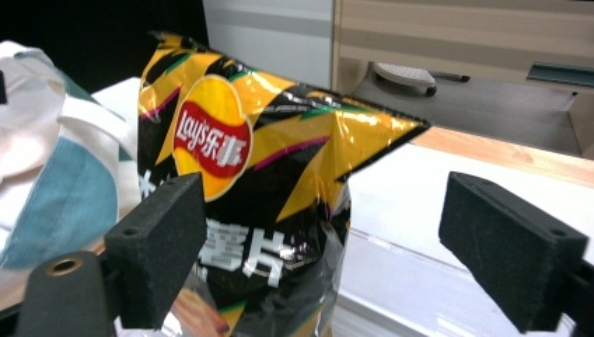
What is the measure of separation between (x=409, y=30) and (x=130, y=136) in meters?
1.31

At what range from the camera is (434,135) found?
0.45 m

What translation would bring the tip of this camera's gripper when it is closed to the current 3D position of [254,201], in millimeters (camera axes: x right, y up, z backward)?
(-28, -9, -28)

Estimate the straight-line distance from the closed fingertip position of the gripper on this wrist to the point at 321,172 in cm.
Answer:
1.4

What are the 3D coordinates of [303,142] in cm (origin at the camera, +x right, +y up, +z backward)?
(0.3, 1.1, -12.8)

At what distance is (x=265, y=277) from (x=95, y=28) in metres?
1.43

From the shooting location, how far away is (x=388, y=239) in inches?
11.44

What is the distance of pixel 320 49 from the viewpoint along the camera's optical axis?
1.46m

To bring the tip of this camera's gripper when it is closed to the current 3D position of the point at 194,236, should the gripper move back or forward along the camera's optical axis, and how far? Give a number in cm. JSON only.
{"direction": "back", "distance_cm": 2.2}

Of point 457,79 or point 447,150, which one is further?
point 457,79

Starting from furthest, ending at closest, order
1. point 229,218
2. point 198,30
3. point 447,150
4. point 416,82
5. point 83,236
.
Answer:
1. point 416,82
2. point 198,30
3. point 447,150
4. point 83,236
5. point 229,218

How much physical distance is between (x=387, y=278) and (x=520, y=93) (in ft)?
6.66

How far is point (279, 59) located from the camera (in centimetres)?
156.3

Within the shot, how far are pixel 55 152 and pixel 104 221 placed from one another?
0.202ft

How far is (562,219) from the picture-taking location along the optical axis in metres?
0.30

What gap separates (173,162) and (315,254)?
0.09 m

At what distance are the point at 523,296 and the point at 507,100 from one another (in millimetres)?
2048

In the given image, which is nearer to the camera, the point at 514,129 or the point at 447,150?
the point at 447,150

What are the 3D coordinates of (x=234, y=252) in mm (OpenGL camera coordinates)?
(-29, -39, -142)

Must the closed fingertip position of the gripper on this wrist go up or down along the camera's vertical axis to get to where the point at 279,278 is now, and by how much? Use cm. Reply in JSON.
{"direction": "down", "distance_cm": 4.3}

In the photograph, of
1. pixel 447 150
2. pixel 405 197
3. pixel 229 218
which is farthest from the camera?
pixel 447 150

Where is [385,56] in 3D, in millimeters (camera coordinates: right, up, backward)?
(405, 503, -1374)

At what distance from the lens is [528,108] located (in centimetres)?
164.7

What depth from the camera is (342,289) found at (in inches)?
9.92

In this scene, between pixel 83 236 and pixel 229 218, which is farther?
pixel 83 236

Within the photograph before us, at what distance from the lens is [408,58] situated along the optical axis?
4.372 ft

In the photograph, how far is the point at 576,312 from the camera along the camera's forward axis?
0.208 ft
